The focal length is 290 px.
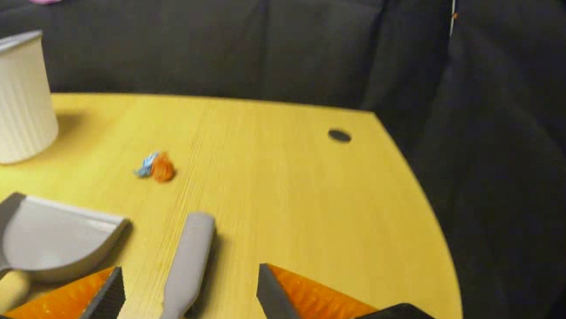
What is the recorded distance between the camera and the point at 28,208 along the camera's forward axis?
0.813 feet

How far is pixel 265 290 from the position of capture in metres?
0.134

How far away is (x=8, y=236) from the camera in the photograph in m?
0.201

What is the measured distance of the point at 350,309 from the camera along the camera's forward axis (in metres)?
0.100

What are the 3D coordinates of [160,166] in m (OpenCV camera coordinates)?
(-0.174, 0.013, 0.371)

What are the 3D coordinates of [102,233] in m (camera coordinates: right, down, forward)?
(-0.203, 0.105, 0.266)

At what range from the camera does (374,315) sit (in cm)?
8.6

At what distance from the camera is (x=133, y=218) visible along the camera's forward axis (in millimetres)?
300

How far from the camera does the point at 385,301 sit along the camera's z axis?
270 mm

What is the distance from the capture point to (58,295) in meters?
0.079

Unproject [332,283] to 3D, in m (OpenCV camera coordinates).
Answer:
(0.067, 0.154, 0.284)

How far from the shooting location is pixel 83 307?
77mm
